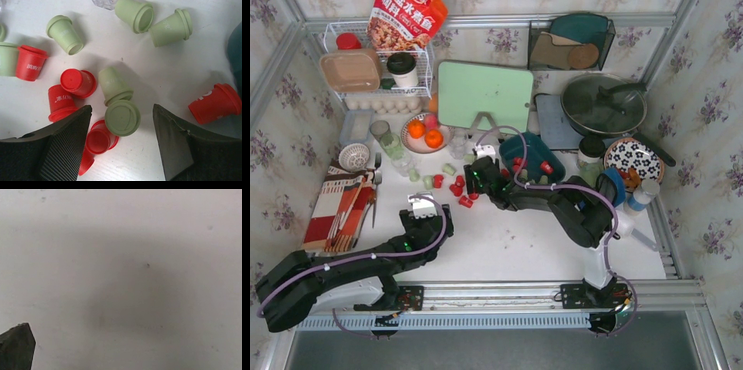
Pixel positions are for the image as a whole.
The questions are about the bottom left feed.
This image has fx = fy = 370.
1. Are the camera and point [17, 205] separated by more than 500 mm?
no
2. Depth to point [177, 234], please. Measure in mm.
222 mm
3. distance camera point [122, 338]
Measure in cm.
20.5 cm
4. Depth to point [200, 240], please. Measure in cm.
22.0 cm
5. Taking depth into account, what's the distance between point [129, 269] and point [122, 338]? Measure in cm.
4.1 cm
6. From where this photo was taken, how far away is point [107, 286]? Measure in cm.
21.4 cm
